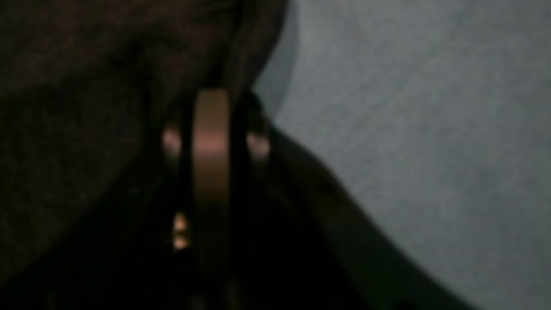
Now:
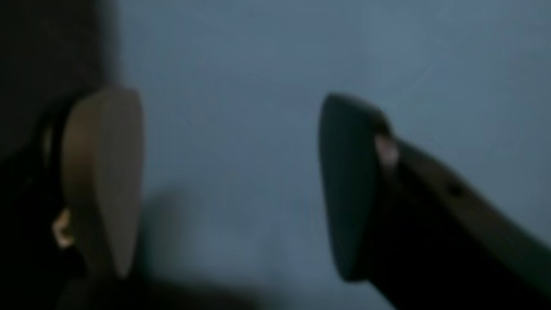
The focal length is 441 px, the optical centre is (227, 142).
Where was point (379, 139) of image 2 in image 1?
on the gripper
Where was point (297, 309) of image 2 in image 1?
out of view
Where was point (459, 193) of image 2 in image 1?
on the gripper
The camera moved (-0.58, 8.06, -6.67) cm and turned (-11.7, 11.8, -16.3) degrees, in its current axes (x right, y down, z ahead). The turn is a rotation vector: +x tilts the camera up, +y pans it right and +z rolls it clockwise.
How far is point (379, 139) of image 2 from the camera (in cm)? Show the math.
Same point in image 1: it moves with the camera, so can't triangulate
Depth by eye ≈ 8.2 cm
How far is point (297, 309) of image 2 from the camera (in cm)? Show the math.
Same point in image 1: out of view, so can't triangulate
Depth by eye ≈ 17.1 cm
